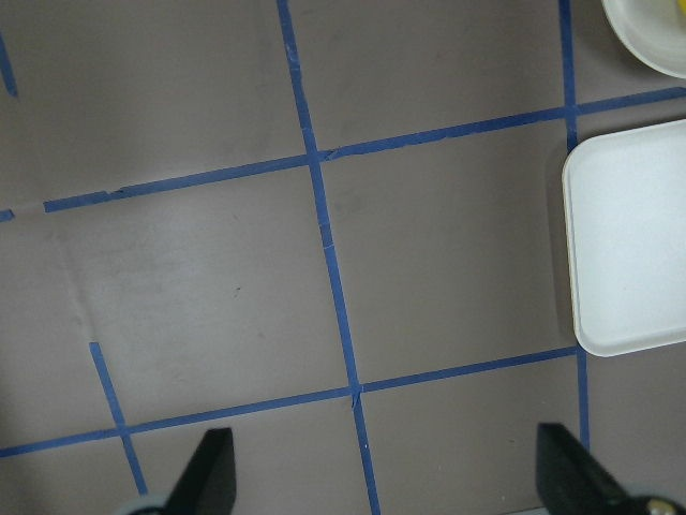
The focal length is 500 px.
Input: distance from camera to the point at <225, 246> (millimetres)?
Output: Approx. 471 millimetres.
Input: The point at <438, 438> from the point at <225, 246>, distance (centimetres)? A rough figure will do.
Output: Approx. 30 centimetres.
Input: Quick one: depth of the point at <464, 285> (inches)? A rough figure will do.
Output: Approx. 19 inches.
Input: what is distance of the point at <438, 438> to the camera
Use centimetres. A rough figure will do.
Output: Approx. 54 centimetres.
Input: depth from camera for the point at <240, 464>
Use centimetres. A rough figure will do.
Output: Approx. 54 centimetres.
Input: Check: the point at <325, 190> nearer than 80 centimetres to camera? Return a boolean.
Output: True
